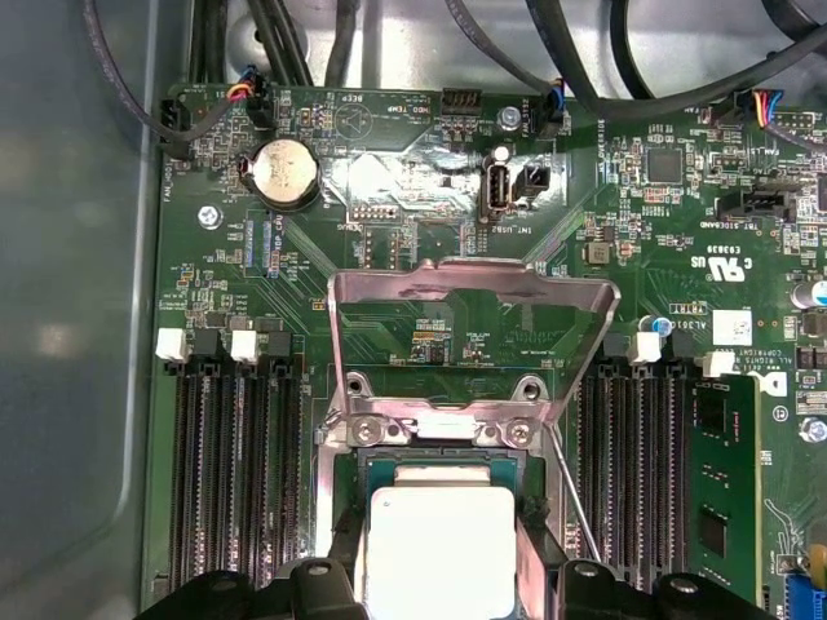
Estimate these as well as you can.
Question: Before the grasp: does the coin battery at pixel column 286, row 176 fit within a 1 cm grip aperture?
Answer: no

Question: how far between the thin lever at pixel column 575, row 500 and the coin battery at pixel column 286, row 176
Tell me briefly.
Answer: approx 14 cm

